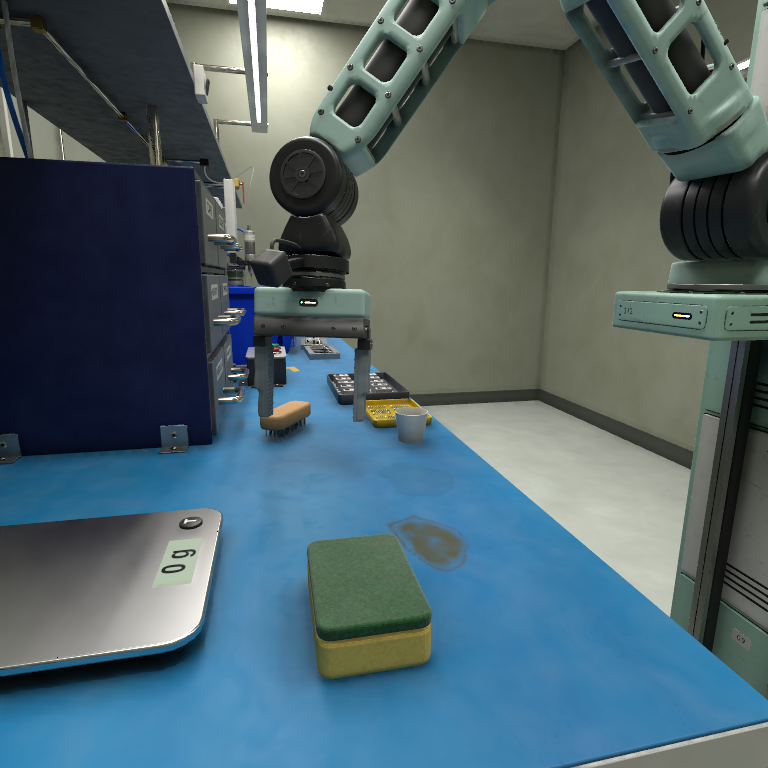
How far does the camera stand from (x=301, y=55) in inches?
131.52

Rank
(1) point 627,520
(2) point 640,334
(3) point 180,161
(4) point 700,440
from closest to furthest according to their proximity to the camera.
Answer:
(4) point 700,440 < (3) point 180,161 < (1) point 627,520 < (2) point 640,334

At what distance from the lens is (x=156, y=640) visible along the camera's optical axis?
0.898ft

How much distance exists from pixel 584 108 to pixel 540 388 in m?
2.124

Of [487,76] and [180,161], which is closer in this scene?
[180,161]

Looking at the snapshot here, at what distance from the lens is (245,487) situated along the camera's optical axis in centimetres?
51.7

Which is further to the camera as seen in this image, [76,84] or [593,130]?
[593,130]

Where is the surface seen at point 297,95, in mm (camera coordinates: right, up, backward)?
(-590, 1968, -3385)

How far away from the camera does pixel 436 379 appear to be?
4.034 metres

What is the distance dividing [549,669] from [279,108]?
3.793m

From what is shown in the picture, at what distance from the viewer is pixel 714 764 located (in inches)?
9.62

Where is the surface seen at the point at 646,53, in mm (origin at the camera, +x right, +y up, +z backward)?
(254, 320, -481)

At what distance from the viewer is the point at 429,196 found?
3.721m

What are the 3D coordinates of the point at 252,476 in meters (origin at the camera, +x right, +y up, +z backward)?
(-0.145, -0.102, -0.546)

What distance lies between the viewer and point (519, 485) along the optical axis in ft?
8.200

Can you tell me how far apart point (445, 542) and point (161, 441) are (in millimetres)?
402

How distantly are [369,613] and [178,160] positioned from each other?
72.58 inches

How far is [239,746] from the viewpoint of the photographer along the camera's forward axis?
0.760ft

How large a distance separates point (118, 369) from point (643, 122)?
68.0 centimetres

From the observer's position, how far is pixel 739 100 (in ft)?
1.680

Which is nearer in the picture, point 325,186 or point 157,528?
point 157,528

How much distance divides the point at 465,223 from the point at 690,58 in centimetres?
346.1

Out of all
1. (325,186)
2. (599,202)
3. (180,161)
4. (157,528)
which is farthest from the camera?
(599,202)
